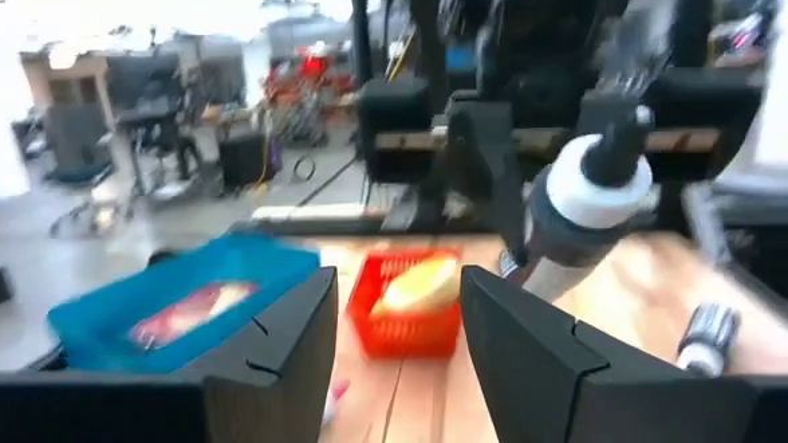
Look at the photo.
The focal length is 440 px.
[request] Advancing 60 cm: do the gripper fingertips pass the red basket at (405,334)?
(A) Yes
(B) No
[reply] (A)
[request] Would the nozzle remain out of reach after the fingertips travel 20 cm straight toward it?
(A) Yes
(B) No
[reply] (B)
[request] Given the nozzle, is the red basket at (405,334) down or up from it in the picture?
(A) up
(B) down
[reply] (B)
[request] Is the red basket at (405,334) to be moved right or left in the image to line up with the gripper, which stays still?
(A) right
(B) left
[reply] (B)
